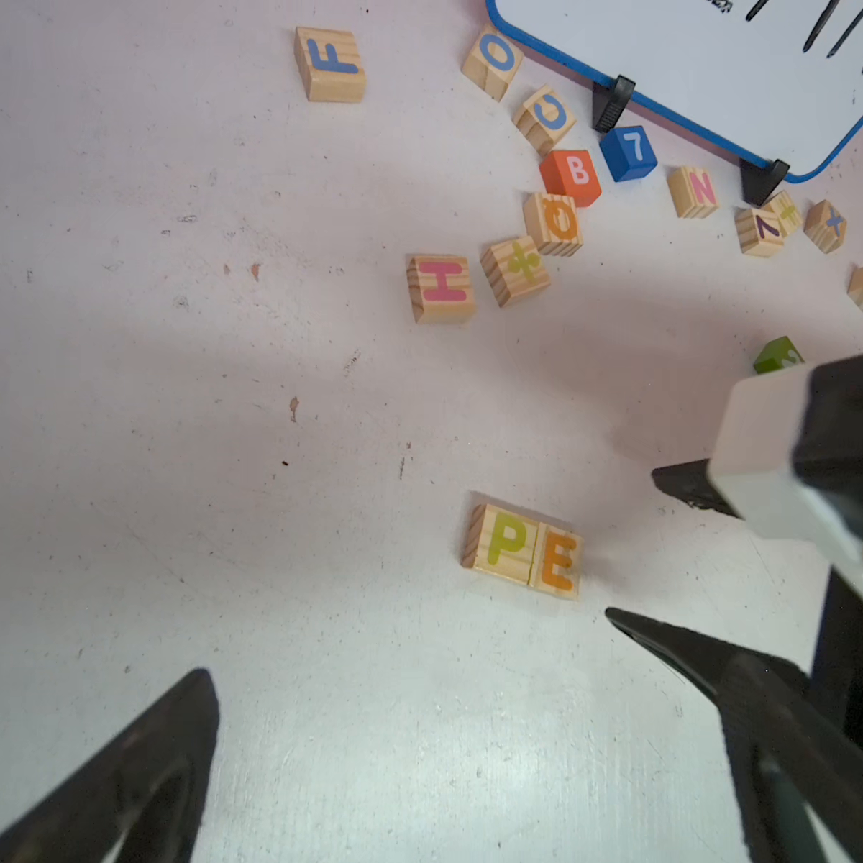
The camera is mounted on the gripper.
For alignment with the blue cube, how should the TCP move sideways and vertically in the tool frame? Give it in inches.
Answer:
4.7 in to the right and 3.7 in up
left or right to line up w/ the block at [325, 49]?
Answer:
left
remaining end effector advance to the blue cube? Give it in inches.
Answer:
11.9 in
Tell me whether the jaws would still fall short of the block at [325, 49] once pushed 4.3 in along their axis. Answer yes or no.
Answer:
yes
